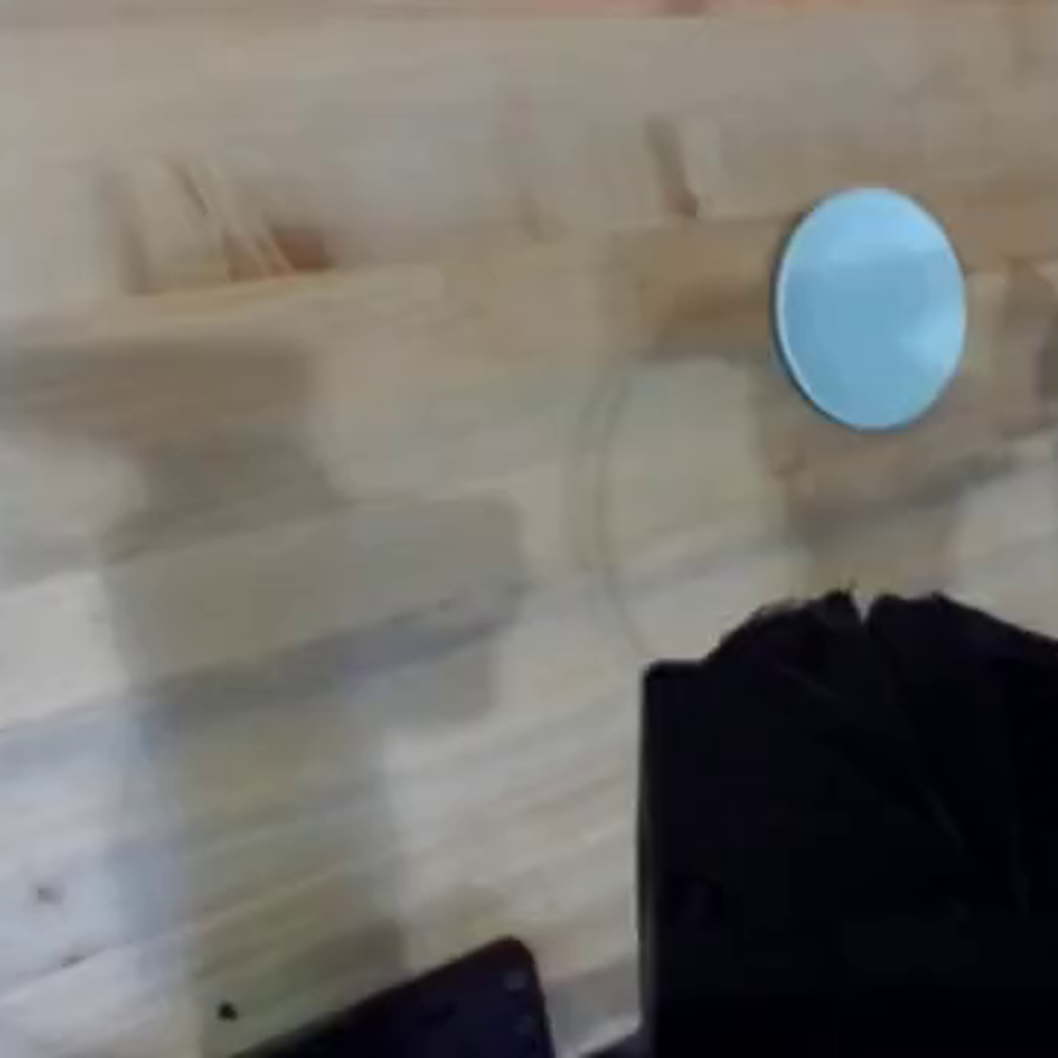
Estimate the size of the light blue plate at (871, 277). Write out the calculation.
Real size ~ 11.3 cm
Edges: (869, 189), (869, 427)
Size in pixels = 427 - 189 = 238 px
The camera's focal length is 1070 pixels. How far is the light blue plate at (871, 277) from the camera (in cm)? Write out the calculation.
Depth = focal length * real size / size in pixels = 1070 * 11.3 / 238 = 50.8 cm
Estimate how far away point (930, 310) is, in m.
0.533
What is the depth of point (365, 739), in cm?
42.3
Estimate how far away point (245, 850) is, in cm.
40.5
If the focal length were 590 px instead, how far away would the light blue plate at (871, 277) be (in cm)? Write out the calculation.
Depth = focal length * real size / size in pixels = 590 * 11.3 / 238 = 28.0 cm
